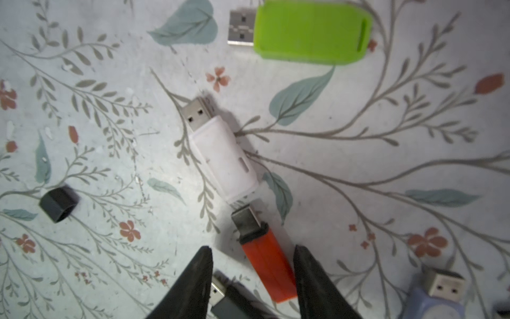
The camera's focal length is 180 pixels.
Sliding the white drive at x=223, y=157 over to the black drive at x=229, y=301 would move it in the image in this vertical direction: down.
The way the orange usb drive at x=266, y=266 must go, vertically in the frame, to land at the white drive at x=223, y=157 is up.
